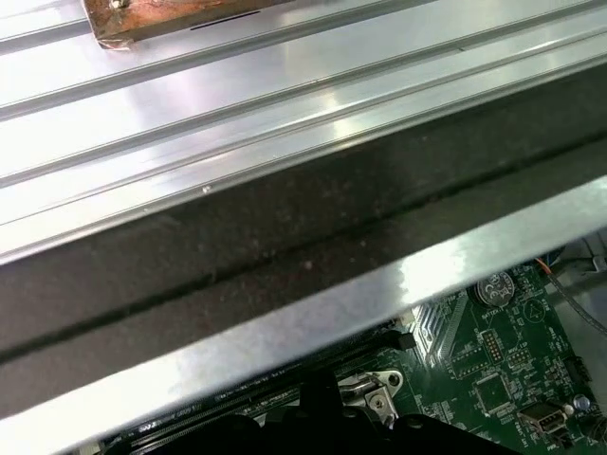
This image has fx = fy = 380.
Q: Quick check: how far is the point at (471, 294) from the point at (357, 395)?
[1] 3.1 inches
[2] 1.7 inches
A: 1
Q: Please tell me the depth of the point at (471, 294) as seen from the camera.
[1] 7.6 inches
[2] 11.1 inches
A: 1
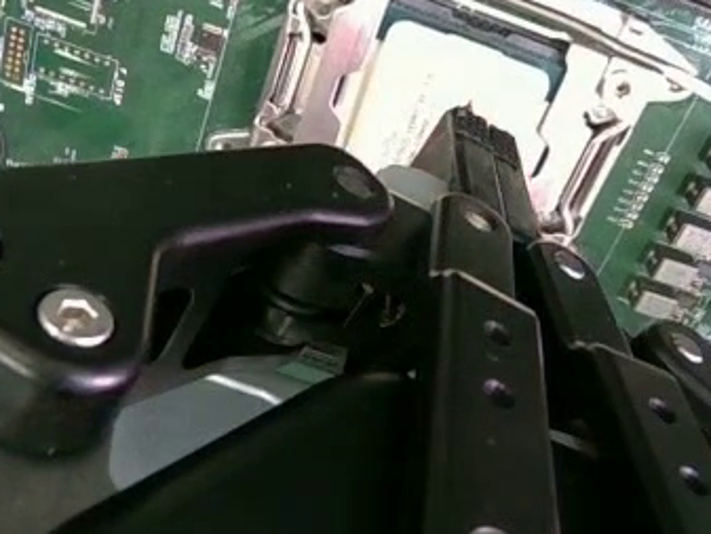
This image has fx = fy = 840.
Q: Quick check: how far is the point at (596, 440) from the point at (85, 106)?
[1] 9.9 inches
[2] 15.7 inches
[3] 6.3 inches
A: 3
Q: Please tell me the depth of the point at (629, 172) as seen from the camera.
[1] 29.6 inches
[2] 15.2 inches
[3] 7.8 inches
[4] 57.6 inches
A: 3
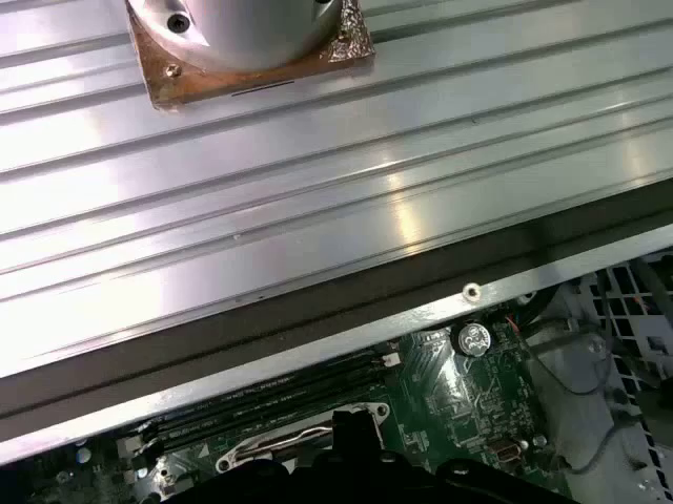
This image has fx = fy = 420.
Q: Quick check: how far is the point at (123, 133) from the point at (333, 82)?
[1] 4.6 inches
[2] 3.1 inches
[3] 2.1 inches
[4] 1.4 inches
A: 1
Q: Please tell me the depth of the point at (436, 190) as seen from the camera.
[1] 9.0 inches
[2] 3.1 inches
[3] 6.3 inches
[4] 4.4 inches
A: 1
